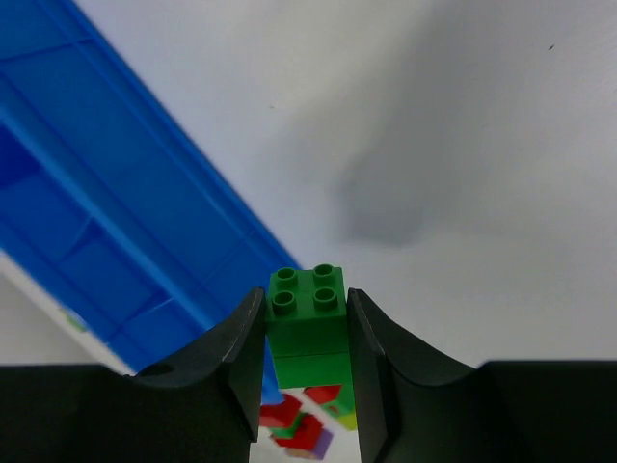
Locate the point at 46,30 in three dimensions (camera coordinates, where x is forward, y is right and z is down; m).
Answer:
(0.222, -0.159, -0.122)

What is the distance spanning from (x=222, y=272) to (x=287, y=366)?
0.11 metres

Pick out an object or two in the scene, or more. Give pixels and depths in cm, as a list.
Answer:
- green brick (307, 301): 14.8 cm

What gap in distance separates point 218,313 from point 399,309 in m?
0.12

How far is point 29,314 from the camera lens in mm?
775

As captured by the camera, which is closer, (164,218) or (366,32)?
(366,32)

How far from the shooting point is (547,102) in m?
0.15

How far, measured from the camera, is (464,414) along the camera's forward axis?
0.05 meters

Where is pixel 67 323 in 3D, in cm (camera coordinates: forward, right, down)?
(69.4, -45.8, 16.1)

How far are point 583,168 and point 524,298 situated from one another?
0.273ft

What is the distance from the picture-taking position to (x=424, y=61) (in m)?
0.17

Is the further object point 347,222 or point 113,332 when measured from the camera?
point 113,332

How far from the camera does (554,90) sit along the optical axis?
151mm

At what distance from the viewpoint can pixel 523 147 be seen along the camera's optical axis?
0.554ft

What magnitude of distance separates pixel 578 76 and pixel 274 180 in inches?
6.61

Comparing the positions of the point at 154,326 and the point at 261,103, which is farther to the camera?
the point at 154,326

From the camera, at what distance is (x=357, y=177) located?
0.22 metres

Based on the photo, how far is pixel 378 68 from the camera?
17.7cm
